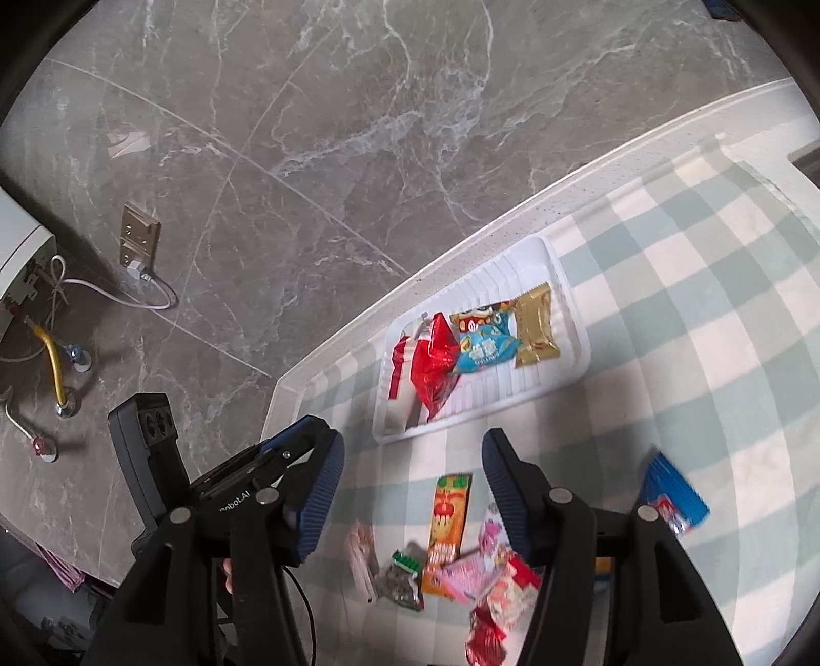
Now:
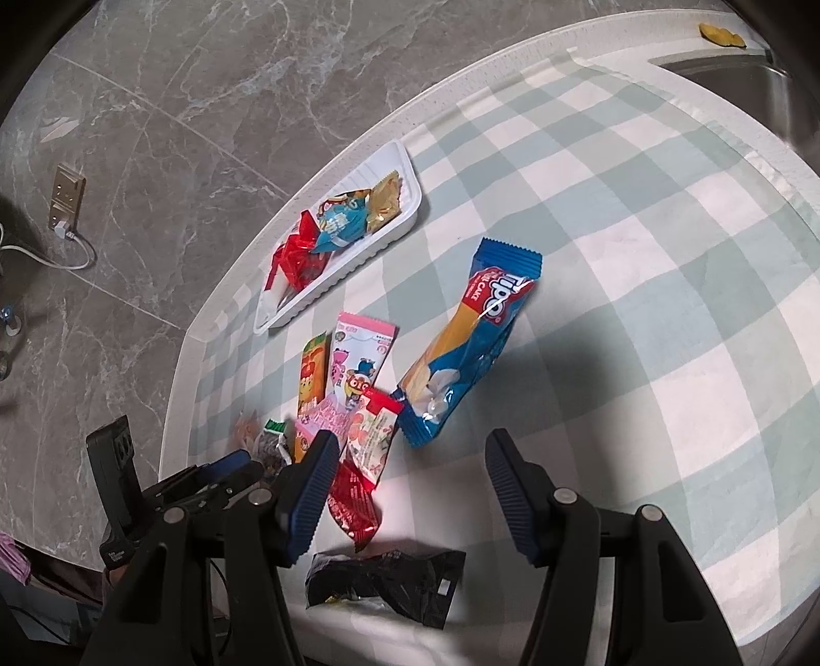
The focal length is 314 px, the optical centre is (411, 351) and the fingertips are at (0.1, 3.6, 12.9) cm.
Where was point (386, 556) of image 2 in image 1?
out of view
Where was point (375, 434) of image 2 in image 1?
[519, 605]
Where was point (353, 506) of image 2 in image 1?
[486, 653]
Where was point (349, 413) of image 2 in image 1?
[494, 577]
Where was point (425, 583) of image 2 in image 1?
out of view
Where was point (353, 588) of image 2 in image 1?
out of view
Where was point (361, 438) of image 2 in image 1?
[504, 604]
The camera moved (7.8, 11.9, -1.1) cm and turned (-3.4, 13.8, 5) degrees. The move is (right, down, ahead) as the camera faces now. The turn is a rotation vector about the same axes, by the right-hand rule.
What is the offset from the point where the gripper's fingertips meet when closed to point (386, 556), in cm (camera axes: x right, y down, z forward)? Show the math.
In image 1: out of view, so can't triangulate
Depth by eye ≈ 15.6 cm
Right of the camera ≈ -1.4 cm
Down from the camera ≈ 12.1 cm
Offset = (right, down, depth) - fingertips = (-1.4, 12.1, 15.6) - (0.1, 3.6, 12.9) = (-1.5, 8.5, 2.7) cm
Would the fingertips close on that exact spot? no
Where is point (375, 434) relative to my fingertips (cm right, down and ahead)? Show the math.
In image 1: (519, 605)
Lens distortion: too large to triangulate
Depth by eye ≈ 20.8 cm
Right of the camera ≈ -2.4 cm
Down from the camera ≈ 5.7 cm
Offset = (right, down, depth) - fingertips = (-2.4, 5.7, 20.8) - (0.1, 3.6, 12.9) = (-2.5, 2.1, 7.9) cm
Would the fingertips close on that exact spot? no
